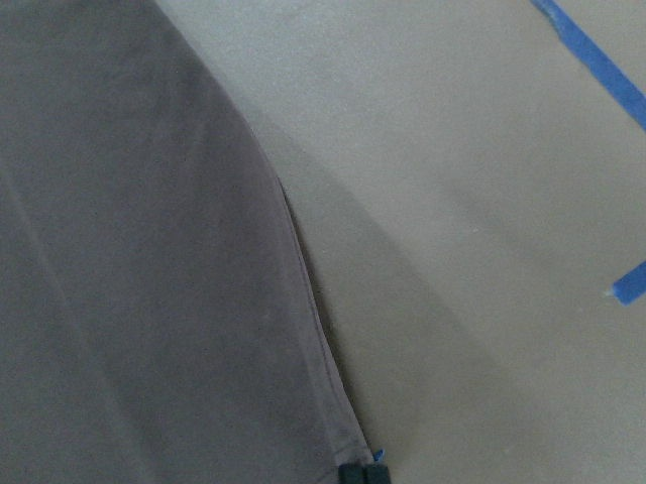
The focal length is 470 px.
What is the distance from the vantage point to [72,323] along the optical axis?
0.746 feet

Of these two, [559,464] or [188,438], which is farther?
[188,438]

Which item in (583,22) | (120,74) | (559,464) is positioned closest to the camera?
(559,464)

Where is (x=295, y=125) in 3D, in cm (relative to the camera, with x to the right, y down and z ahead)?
(-1.4, -5.5, 22.3)

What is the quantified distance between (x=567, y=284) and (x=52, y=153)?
256 millimetres

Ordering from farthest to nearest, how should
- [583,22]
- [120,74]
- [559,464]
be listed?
[120,74], [583,22], [559,464]

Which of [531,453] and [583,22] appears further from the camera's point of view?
[583,22]

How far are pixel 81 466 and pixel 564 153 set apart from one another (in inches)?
10.27

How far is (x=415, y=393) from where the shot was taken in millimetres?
198

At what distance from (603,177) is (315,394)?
0.15m

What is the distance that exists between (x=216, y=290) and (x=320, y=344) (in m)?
0.06

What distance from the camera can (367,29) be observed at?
22.4 centimetres

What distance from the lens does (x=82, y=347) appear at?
22.5 cm

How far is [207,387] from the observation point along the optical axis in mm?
212

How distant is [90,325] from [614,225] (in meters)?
0.24

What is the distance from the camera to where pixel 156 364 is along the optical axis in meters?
0.22

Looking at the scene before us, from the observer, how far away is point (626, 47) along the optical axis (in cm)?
20.4

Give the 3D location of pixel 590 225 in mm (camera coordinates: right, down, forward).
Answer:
(112, -6, 196)

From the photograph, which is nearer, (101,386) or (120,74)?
(101,386)

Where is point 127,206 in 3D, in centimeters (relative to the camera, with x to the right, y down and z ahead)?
(-9.7, -1.7, 23.1)

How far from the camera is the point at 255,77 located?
230mm

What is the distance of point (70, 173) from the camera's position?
239mm

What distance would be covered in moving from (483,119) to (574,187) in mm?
48
